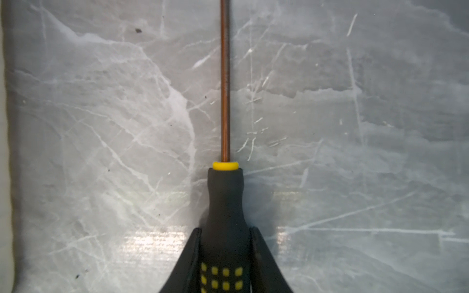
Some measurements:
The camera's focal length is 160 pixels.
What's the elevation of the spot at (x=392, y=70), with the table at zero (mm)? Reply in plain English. Its height is 0 mm.
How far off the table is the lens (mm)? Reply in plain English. The camera is at 95 mm.
